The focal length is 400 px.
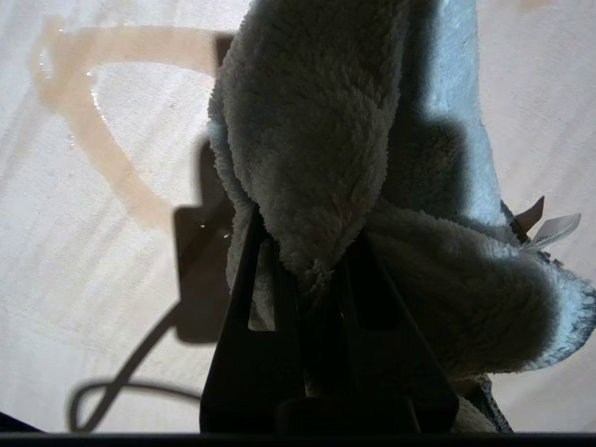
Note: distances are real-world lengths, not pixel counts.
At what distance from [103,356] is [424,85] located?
17.9 centimetres

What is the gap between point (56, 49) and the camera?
0.140 metres

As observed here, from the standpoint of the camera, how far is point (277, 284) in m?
0.091

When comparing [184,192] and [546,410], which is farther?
[546,410]

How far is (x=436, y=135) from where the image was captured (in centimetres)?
13.0

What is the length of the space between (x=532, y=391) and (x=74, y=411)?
0.225 m

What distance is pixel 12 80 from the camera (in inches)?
5.63

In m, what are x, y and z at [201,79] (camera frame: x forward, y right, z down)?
(0.144, -0.035, -0.053)

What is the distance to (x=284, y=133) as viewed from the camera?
0.314ft

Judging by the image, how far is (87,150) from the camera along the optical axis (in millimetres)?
152

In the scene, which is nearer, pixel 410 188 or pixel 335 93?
pixel 335 93

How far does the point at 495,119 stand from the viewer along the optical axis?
0.150 m

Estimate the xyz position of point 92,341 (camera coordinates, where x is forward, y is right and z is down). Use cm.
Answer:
(18.2, -9.7, 5.5)

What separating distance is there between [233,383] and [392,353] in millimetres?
30

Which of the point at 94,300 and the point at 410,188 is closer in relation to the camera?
the point at 410,188

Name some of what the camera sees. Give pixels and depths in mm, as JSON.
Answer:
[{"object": "cloth", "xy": [322, 143], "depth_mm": 95}]

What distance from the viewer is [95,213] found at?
0.528 feet
